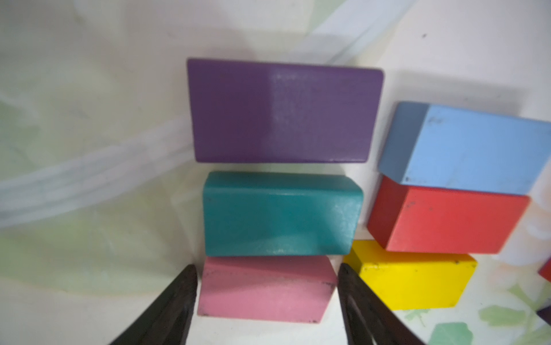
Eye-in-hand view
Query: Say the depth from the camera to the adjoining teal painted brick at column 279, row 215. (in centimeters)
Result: 7.4 cm
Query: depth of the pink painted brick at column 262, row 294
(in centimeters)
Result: 8.5 cm
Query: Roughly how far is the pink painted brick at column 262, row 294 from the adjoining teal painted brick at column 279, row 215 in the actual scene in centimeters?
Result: 3.8 cm
